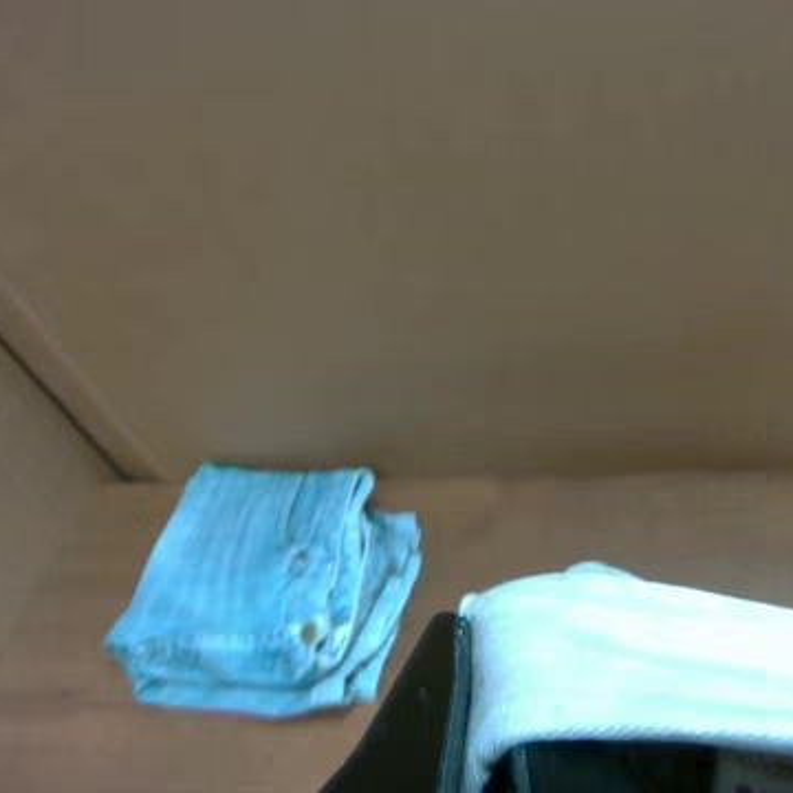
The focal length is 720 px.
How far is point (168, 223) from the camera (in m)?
0.564
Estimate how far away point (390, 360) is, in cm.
67.1
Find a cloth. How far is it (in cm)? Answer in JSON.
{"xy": [252, 635], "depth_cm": 66.2}
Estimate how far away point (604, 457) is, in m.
0.768
